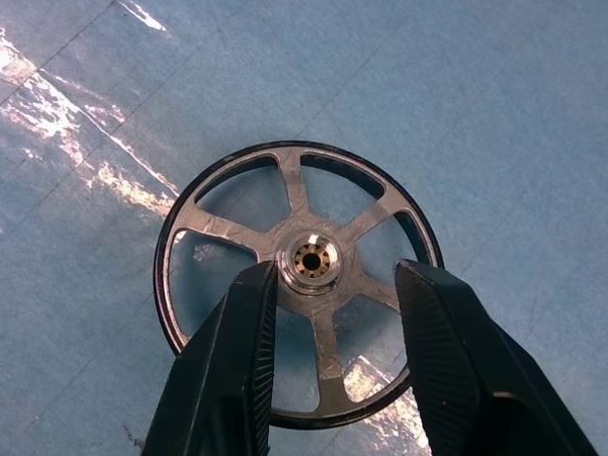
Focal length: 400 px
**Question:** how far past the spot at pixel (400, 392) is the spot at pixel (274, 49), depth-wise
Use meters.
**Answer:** The spot at pixel (274, 49) is farther by 0.045m.

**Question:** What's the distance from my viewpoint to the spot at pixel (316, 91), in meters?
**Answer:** I'd say 0.152m.

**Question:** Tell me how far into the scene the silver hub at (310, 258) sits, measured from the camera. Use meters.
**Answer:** That's 0.112m.

